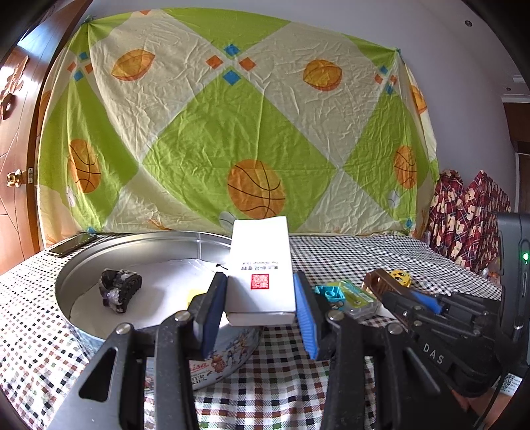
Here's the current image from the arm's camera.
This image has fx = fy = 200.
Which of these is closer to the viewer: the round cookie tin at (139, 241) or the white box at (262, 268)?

The white box

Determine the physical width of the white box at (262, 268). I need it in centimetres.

4.0 centimetres

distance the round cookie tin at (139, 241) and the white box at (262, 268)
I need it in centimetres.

28.3 centimetres

